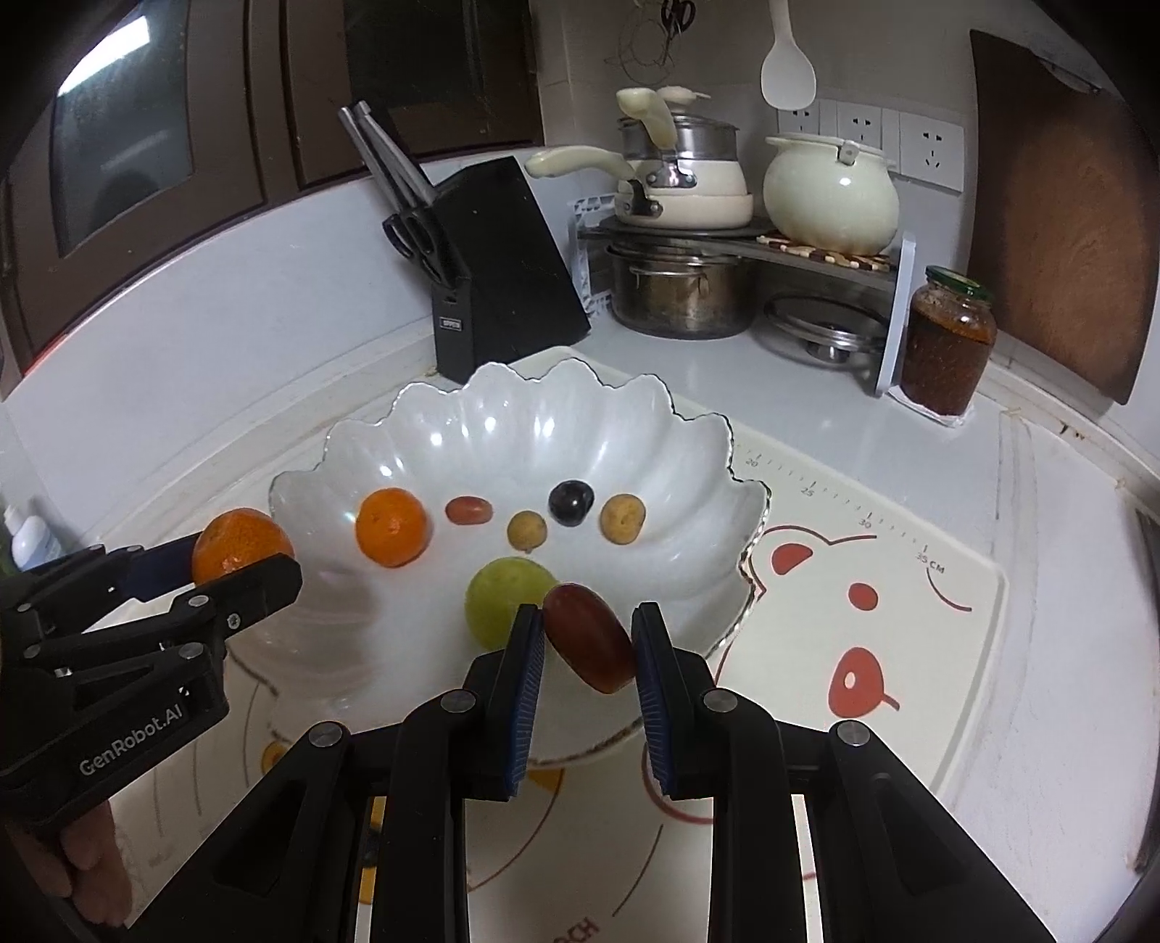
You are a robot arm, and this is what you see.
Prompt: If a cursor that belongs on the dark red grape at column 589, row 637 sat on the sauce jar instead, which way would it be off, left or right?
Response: Right.

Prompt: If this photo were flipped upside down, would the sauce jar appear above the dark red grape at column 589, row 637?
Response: No.

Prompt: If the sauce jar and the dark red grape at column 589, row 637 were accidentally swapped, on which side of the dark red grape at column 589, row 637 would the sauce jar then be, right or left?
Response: Left.

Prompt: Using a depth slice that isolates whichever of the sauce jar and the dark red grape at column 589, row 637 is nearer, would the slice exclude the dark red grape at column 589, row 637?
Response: No.

